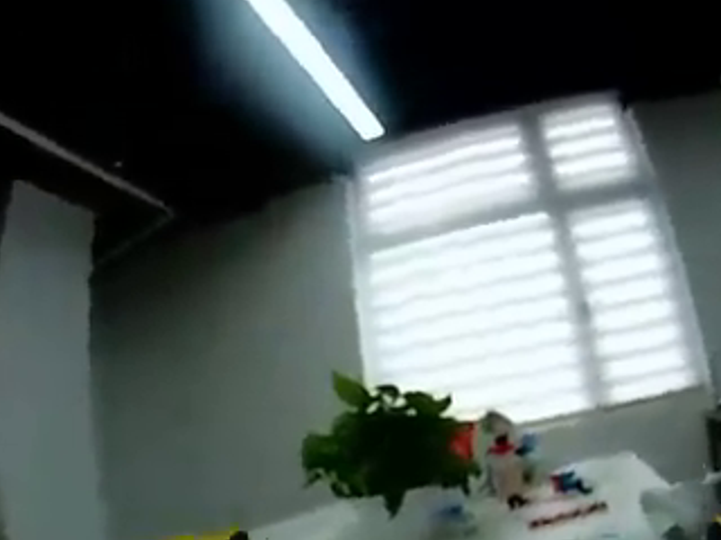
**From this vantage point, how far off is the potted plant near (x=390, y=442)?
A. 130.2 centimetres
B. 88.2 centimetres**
B. 88.2 centimetres

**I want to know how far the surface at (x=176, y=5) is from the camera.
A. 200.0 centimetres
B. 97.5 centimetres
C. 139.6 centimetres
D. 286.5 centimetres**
A. 200.0 centimetres

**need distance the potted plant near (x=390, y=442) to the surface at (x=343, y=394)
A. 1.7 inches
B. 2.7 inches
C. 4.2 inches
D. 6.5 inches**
D. 6.5 inches

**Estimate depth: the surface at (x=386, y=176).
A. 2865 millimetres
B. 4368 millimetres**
A. 2865 millimetres

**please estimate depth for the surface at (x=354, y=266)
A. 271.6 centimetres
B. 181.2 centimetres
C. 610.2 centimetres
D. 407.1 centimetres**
A. 271.6 centimetres

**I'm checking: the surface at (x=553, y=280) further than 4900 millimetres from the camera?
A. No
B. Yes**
A. No

